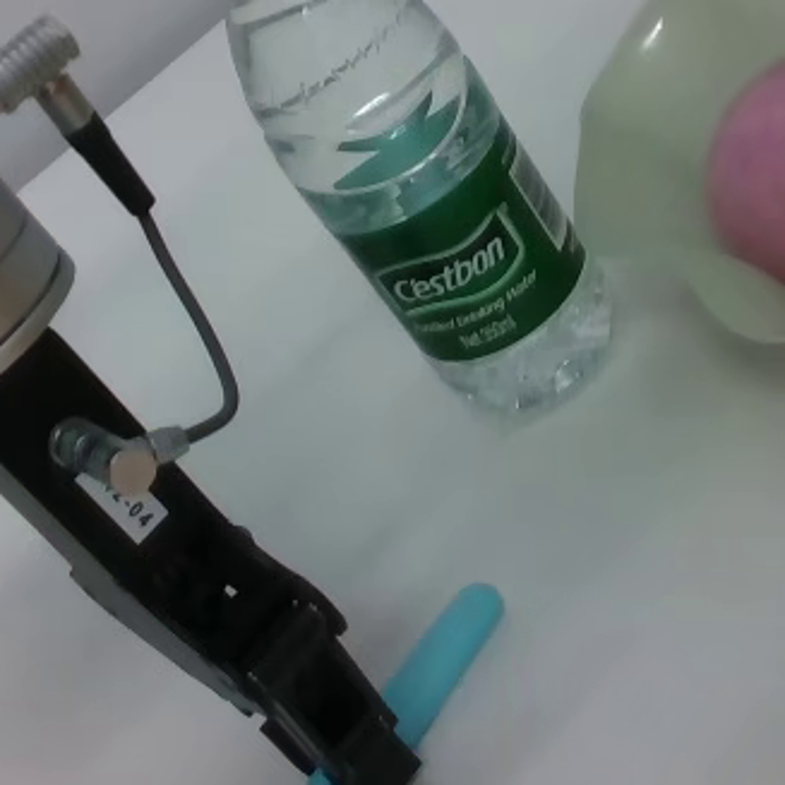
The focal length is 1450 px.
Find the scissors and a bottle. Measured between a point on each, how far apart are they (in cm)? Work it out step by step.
Scissors: pixel (440, 663), depth ≈ 37.6 cm
Bottle: pixel (414, 214), depth ≈ 38.6 cm
Difference across the image ≈ 11.7 cm
Depth difference = 38.6 − 37.6 = 1.0 cm
Straight-line distance = √(difference across the image² + depth difference²) = √(11.7² + 1.0²) = 11.7 cm
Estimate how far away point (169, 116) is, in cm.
75.0
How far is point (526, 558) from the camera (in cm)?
39.6
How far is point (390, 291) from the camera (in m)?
0.409
